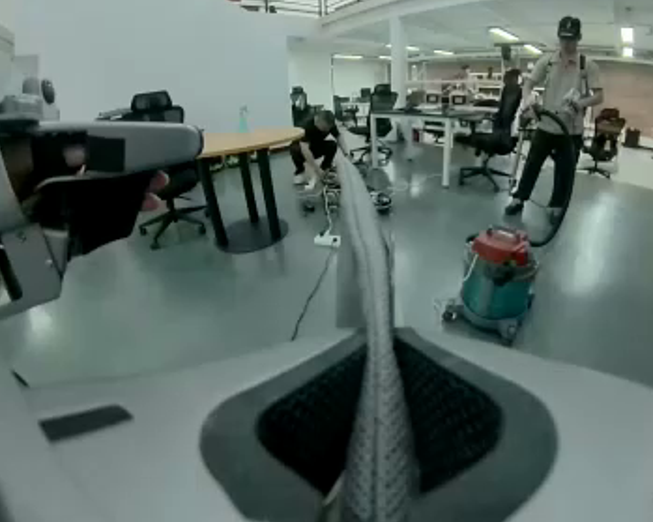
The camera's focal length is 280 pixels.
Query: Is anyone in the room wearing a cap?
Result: Yes, the person standing on the right is wearing a dark cap.
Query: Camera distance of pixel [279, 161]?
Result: 4.2 m.
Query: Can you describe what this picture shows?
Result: It shows an open office with a shiny floor, desks and black chairs, where one person stands with a vacuum cleaner and another crouches near some equipment on the floor, with robot parts in the foreground.
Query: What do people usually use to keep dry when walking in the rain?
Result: An umbrella or a raincoat.
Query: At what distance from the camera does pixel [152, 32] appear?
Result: 2.5 m.
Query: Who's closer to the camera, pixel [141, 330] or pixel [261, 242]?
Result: Pixel [141, 330].
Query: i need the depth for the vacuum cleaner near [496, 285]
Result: 1.0 m.
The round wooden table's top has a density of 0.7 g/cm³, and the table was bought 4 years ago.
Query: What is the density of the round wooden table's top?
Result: The density of the table's top is 0.7 g/cm³.
